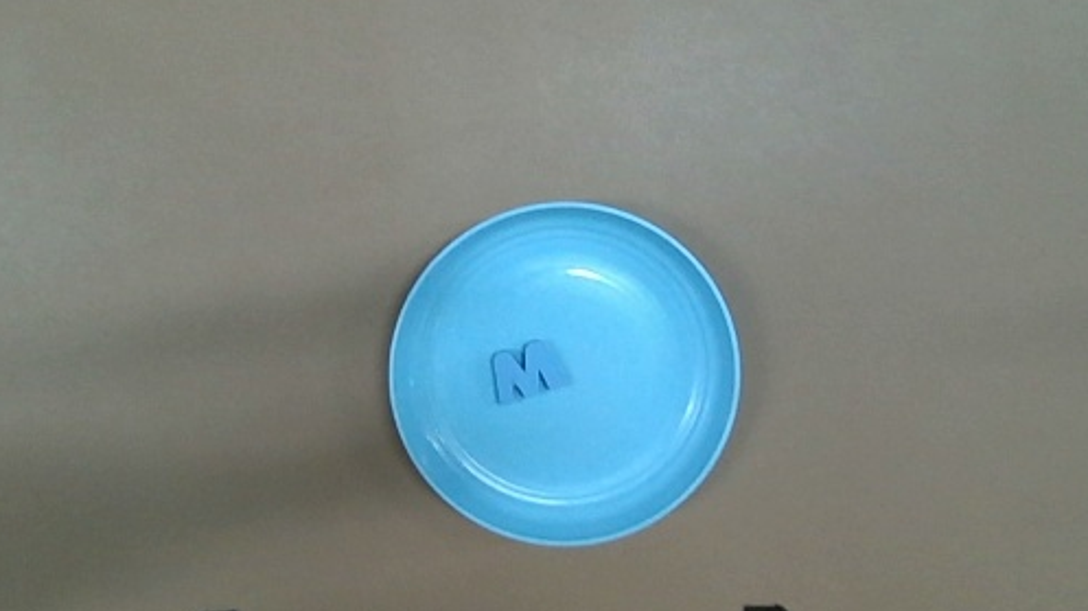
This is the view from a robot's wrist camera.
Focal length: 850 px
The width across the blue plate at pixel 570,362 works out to 19.7 centimetres.
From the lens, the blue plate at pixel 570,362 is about 49.4 centimetres away.
